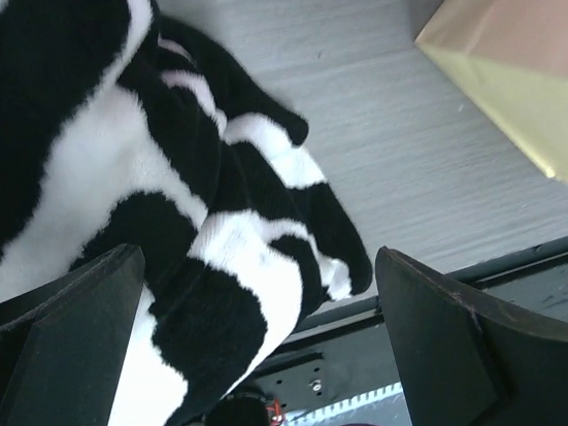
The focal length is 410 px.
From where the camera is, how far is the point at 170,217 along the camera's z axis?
0.487ft

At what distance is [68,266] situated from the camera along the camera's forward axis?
12.6 cm

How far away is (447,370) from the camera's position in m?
0.095

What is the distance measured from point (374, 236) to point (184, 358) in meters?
0.222

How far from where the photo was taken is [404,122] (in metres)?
0.315

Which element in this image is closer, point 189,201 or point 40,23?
point 40,23

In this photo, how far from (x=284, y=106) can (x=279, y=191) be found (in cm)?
6.4

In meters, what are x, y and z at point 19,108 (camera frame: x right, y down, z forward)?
(-0.068, -0.027, 0.099)

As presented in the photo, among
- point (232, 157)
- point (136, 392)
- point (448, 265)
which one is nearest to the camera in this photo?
point (136, 392)

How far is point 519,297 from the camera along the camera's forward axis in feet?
1.556

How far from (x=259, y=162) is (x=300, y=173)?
0.197ft

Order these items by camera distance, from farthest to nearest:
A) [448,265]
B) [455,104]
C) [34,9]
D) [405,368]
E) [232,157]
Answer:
[448,265] → [455,104] → [232,157] → [405,368] → [34,9]

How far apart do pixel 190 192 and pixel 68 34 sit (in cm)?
6.7

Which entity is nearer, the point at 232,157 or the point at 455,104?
the point at 232,157

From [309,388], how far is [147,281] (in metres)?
0.335

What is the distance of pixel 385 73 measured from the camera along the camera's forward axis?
0.955 feet

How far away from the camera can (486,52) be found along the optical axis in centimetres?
22.7

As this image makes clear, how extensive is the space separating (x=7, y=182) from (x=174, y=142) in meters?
0.056

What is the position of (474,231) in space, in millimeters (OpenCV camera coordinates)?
(185, 18, 400)

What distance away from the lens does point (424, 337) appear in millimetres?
108

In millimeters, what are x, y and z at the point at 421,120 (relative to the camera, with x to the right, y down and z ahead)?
(107, -73, 319)

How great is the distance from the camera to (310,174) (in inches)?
11.82

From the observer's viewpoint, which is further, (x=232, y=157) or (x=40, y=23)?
(x=232, y=157)
